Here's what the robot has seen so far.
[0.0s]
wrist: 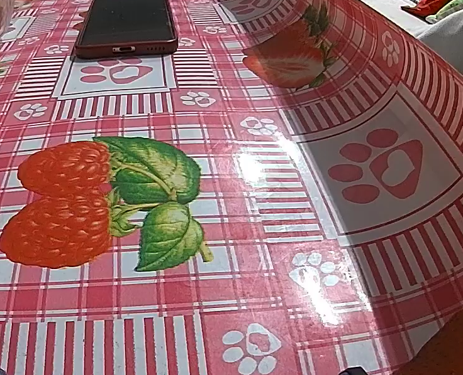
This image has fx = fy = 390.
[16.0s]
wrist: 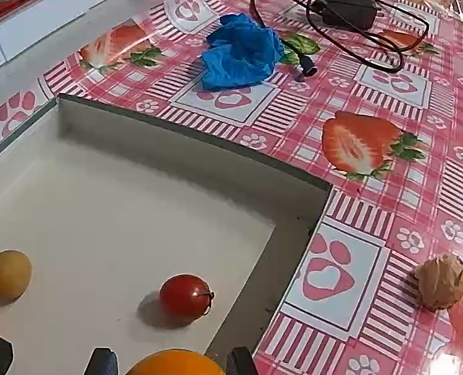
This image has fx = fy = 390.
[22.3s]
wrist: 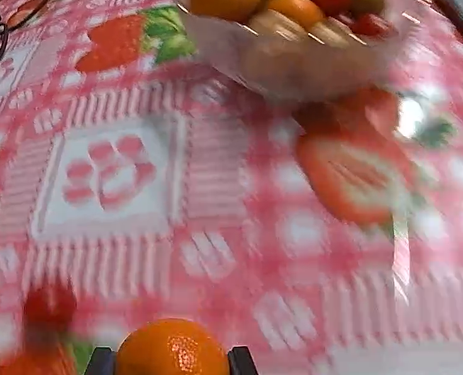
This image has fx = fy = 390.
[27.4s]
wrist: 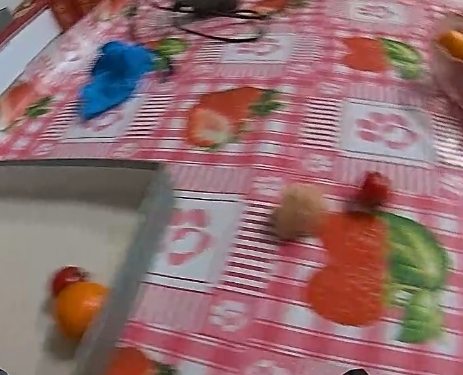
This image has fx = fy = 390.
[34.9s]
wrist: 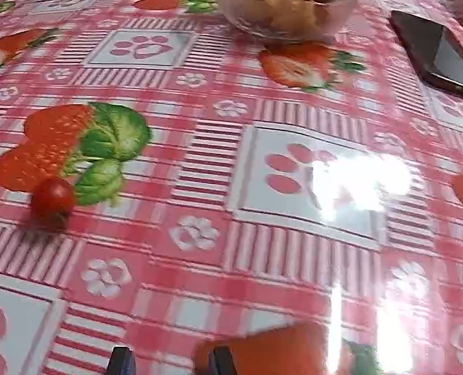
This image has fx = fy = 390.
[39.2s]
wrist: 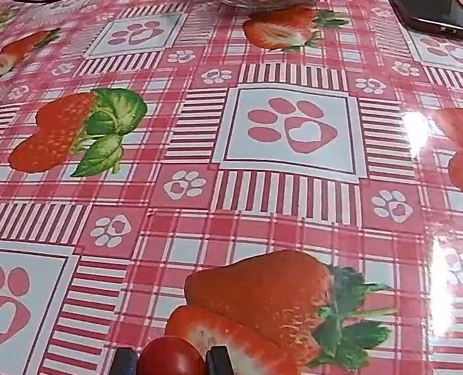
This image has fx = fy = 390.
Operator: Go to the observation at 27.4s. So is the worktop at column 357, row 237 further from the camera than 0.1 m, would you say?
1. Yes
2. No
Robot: 1. Yes
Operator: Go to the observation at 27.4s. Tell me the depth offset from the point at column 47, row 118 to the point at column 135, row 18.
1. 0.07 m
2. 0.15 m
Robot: 2. 0.15 m
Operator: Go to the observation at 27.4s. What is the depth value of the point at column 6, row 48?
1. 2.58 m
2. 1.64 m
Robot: 2. 1.64 m
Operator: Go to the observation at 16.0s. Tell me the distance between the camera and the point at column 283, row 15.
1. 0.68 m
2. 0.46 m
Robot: 2. 0.46 m
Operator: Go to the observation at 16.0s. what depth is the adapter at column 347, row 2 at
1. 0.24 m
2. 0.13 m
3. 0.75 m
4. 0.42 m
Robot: 4. 0.42 m
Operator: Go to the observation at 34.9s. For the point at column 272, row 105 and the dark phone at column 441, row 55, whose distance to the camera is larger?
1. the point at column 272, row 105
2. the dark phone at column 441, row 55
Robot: 2. the dark phone at column 441, row 55
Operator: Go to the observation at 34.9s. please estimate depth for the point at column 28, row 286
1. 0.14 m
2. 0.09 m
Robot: 1. 0.14 m
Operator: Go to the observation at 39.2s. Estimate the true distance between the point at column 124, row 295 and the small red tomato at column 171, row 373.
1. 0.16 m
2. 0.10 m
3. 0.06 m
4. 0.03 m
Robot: 3. 0.06 m
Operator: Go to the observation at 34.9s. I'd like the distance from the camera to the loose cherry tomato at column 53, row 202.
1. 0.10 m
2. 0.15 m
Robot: 2. 0.15 m
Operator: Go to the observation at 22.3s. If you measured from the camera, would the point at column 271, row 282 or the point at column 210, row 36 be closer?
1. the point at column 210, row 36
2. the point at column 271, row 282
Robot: 2. the point at column 271, row 282
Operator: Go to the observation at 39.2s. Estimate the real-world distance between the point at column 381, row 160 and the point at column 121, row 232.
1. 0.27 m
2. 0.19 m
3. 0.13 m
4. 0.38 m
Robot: 3. 0.13 m
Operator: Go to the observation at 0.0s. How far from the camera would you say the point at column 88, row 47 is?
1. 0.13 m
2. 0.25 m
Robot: 2. 0.25 m
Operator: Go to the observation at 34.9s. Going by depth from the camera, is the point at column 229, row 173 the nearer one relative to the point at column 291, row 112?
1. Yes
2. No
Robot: 1. Yes
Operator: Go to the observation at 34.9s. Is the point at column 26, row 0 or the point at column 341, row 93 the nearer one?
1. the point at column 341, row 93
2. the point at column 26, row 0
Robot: 1. the point at column 341, row 93
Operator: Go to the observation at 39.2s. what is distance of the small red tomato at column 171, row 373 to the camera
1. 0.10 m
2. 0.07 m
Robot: 1. 0.10 m
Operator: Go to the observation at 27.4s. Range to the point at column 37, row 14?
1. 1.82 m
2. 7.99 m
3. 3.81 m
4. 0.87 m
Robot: 1. 1.82 m
